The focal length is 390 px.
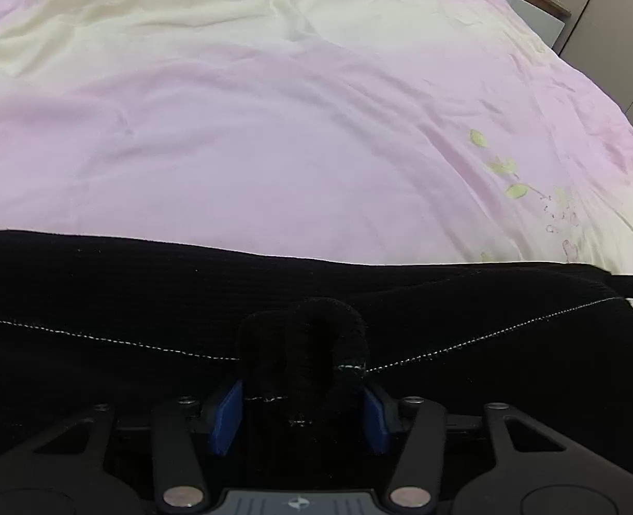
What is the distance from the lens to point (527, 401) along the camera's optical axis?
0.16 meters

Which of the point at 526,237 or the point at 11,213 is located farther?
the point at 526,237

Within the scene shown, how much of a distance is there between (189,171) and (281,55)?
184 millimetres

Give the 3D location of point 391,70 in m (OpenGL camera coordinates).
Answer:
(0.080, 0.198, -0.372)

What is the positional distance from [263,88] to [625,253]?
15.59 inches

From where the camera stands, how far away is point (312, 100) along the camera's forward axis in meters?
0.31

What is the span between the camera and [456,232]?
253mm

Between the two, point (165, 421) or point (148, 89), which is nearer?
point (165, 421)

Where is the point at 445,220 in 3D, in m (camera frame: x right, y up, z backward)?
(0.089, 0.027, -0.259)

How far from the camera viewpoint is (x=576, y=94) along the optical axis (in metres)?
0.53

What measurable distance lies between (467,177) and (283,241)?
0.17m

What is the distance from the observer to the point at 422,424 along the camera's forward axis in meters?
0.09

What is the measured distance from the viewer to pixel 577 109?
0.51m

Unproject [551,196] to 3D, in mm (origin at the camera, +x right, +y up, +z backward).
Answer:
(212, 59, -302)

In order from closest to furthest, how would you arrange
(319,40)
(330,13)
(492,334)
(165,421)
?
1. (165,421)
2. (492,334)
3. (319,40)
4. (330,13)

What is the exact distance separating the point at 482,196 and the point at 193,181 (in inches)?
8.39

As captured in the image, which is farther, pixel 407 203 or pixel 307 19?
pixel 307 19

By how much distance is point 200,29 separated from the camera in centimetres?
33.9

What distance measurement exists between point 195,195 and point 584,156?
0.51m

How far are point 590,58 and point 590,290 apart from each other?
1870 mm

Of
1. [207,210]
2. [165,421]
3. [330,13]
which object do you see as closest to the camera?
[165,421]

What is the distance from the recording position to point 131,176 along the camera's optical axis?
218 mm

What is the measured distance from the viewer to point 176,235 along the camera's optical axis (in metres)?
0.20
